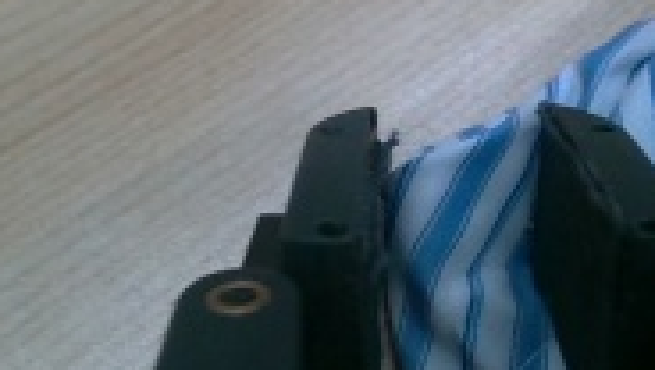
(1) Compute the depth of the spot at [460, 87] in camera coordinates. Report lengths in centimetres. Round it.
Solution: It's roughly 12 cm from the lens.
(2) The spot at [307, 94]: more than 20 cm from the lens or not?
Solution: nope
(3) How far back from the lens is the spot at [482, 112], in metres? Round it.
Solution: The camera is 0.12 m from the spot at [482, 112].
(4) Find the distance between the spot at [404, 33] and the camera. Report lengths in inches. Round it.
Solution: About 5 in from the camera.
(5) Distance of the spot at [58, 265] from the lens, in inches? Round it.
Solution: 4 in.
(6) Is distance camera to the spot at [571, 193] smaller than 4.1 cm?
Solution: nope
